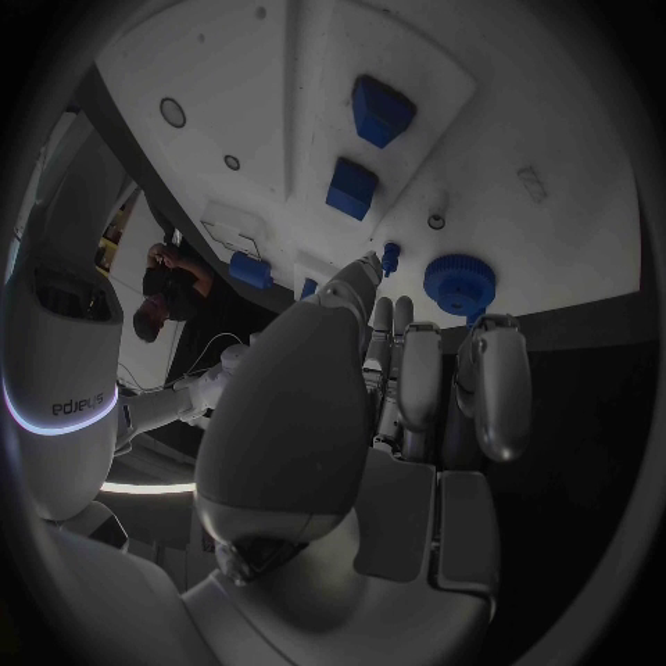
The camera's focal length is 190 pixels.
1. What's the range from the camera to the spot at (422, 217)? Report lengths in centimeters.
9.5 centimeters
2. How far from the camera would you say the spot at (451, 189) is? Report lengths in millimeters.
71 millimeters
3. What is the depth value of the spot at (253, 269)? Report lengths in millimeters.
237 millimeters
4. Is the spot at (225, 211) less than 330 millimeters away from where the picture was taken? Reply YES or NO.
YES
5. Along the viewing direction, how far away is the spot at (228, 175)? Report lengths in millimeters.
101 millimeters
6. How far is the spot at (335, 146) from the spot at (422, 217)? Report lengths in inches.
2.3 inches
